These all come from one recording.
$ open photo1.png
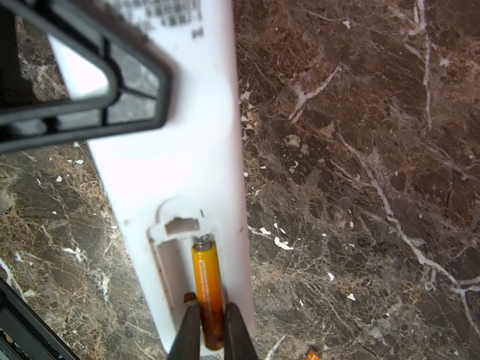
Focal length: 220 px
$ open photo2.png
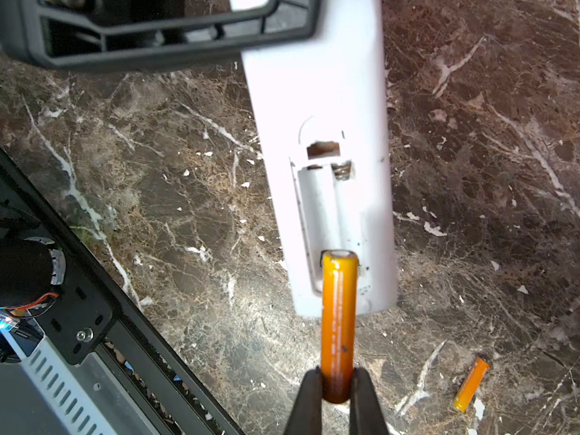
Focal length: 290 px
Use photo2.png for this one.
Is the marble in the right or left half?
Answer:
Right
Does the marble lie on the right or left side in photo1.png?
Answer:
Right
